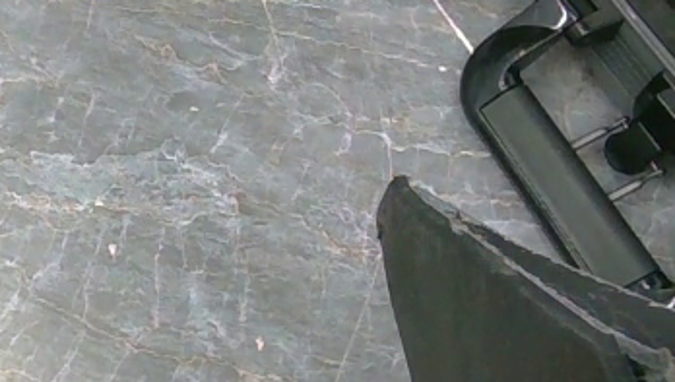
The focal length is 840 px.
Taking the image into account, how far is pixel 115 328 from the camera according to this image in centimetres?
33.8

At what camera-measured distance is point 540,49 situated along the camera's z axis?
0.371 meters

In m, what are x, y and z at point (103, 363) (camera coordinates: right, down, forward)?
(-0.094, 0.070, 0.332)

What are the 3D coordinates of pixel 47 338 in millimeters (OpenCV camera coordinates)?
(-118, 61, 333)

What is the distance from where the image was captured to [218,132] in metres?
0.375

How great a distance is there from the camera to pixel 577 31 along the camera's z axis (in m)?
0.363

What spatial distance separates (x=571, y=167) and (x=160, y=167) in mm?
168

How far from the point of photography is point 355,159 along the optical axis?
377 millimetres

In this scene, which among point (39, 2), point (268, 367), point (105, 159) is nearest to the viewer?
point (268, 367)

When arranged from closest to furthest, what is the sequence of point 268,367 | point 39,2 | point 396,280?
point 396,280 → point 268,367 → point 39,2

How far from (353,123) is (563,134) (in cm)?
8.5

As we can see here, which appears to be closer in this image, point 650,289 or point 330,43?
point 650,289

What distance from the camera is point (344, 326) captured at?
349 millimetres

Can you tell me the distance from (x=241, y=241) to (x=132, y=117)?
7.7cm

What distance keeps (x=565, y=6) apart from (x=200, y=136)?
16.2cm

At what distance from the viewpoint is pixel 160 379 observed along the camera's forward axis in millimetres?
333

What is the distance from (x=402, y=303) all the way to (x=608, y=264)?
22.1 cm

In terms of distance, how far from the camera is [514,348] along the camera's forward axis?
0.340 ft

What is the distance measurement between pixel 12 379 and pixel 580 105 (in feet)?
0.873

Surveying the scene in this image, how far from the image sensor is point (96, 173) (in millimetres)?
361

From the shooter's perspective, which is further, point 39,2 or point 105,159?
point 39,2

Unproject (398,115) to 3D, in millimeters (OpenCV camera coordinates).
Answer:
(25, -34, 387)
